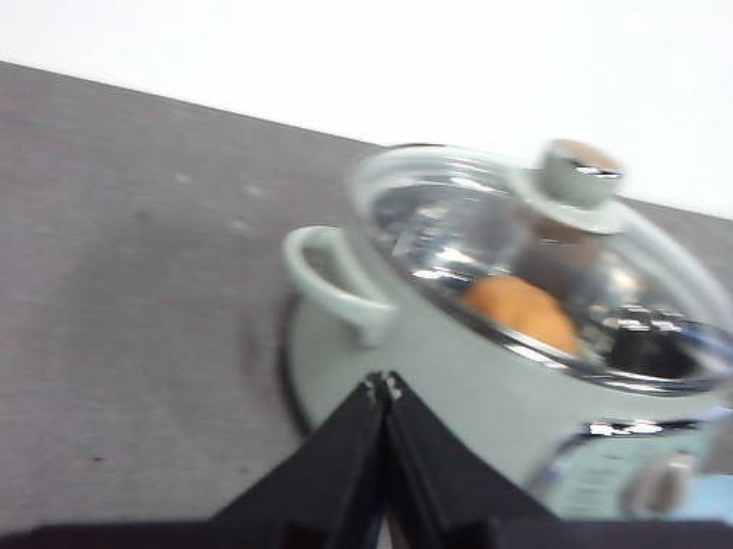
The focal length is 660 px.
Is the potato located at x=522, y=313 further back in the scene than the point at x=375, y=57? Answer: no
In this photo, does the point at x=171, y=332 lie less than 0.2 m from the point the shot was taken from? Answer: no
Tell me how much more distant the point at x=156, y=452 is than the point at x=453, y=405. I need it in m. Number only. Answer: 0.056
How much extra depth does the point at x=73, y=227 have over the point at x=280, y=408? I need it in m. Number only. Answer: 0.094
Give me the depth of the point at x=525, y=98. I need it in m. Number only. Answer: 0.864
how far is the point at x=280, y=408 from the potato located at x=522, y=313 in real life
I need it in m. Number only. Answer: 0.154
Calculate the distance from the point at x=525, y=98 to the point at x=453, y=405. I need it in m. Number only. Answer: 0.663
